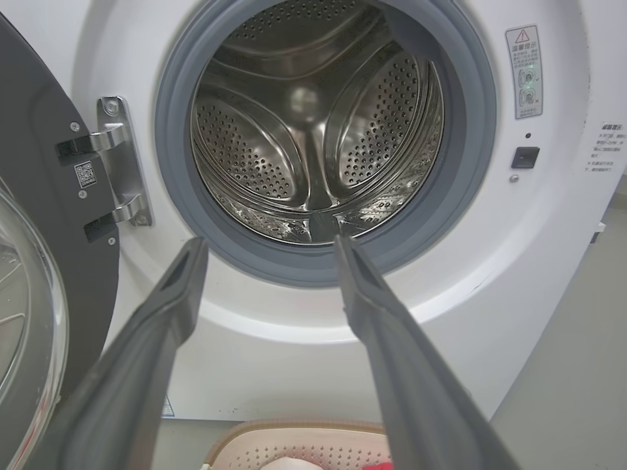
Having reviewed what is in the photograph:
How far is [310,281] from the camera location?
414 mm

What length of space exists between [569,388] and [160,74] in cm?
87.6

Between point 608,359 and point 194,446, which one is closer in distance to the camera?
point 194,446

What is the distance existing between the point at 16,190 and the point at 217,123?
1.699 ft

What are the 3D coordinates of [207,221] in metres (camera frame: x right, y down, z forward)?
(-0.124, -0.015, 0.364)

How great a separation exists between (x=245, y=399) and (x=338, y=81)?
2.033ft

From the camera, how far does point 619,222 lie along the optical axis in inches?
49.98

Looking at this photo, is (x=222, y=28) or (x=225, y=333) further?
(x=225, y=333)

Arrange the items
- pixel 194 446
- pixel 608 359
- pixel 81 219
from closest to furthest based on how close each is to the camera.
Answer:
1. pixel 81 219
2. pixel 194 446
3. pixel 608 359

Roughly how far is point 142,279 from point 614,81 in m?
0.521

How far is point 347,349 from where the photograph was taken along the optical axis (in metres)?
0.454

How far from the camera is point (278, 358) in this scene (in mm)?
458

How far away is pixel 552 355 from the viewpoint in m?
0.735

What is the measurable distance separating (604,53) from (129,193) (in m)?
0.467

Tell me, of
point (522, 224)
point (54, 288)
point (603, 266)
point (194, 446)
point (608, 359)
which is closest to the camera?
point (54, 288)

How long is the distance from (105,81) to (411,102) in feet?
2.000

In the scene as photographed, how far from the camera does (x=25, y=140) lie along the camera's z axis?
0.209 metres

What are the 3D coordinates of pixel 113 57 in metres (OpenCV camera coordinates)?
(-0.184, -0.165, 0.270)

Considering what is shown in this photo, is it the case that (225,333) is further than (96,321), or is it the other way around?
(225,333)

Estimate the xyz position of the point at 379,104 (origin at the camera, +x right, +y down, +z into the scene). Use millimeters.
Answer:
(141, -281, 701)

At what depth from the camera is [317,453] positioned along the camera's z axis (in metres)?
0.454

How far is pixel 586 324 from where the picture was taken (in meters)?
0.817

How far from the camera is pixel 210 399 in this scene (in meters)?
0.508
